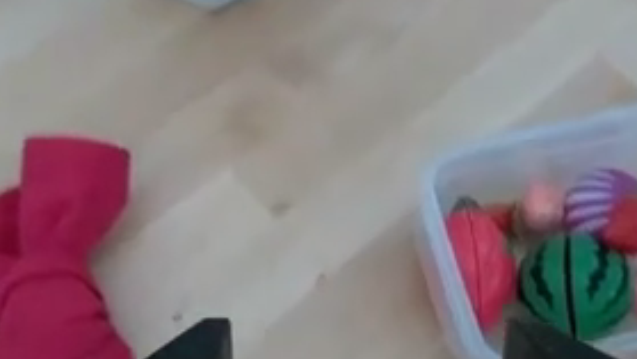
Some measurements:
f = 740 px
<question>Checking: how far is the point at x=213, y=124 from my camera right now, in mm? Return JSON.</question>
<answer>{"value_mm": 468}</answer>
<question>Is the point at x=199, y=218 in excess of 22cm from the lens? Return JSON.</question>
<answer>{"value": true}</answer>
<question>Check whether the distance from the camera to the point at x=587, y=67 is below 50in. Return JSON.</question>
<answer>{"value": true}</answer>
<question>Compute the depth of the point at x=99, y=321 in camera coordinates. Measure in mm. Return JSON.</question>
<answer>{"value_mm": 373}</answer>
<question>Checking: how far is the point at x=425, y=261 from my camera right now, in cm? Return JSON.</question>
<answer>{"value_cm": 44.4}</answer>
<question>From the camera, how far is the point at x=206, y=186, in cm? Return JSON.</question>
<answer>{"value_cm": 45.2}</answer>
